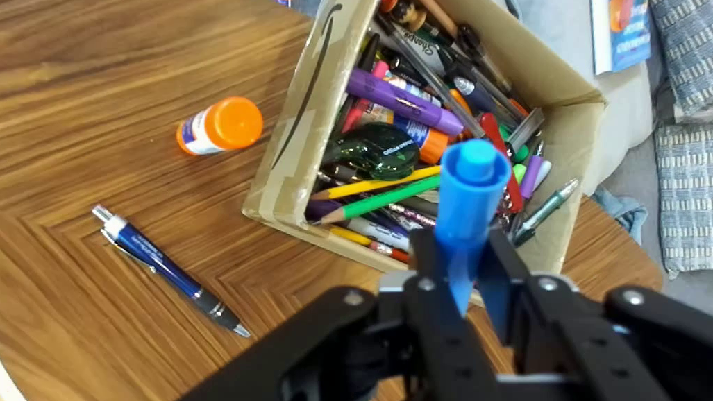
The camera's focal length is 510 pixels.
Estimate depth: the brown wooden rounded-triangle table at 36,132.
approx. 31.8 centimetres
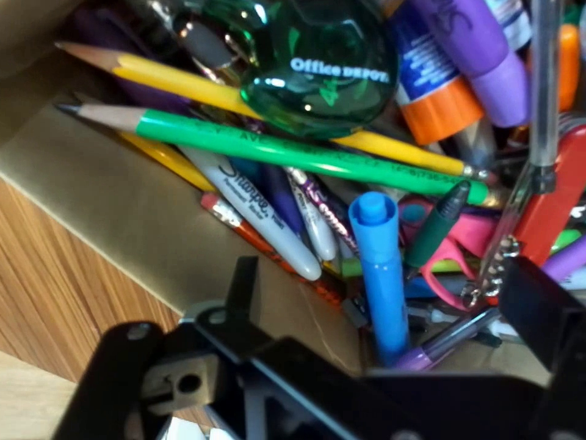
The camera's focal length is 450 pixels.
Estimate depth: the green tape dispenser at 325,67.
approx. 13.3 centimetres
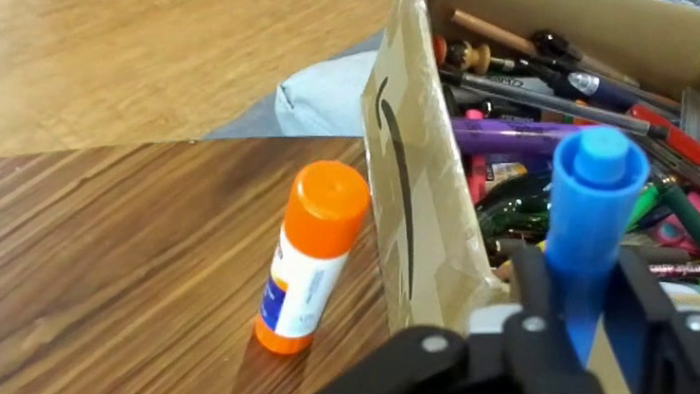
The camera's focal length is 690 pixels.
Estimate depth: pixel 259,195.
approx. 36.7 centimetres
